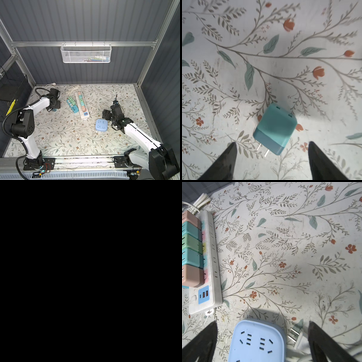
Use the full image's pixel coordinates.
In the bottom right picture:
In which direction and by how much should the end effector translate sideways to align with the white two-prong plug at 298,339 in centimetres? Number only. Use signs: + is left.
Answer: -6
What is the depth gap between the gripper fingertips and the long white power strip at 211,260, along the approach direction only in centimetres? Number only.
Answer: 19
Is 20 cm more than the distance from the fingertips to the light blue square socket at 258,341? (yes/no)
Answer: Yes
need to line the fingers up with the long white power strip at 211,260, which way, left or right?
Answer: left
What is the projected distance from the fingertips to the white two-prong plug at 298,339 along the approach direction in centimetres? Number only.
Answer: 4
